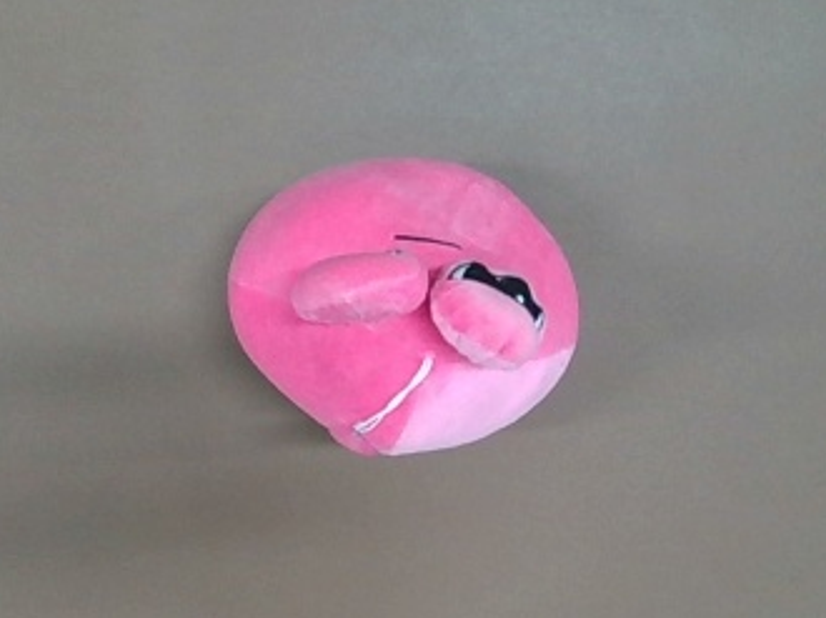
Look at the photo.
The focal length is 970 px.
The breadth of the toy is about 6.7 inches.
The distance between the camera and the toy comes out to 16.8 inches.
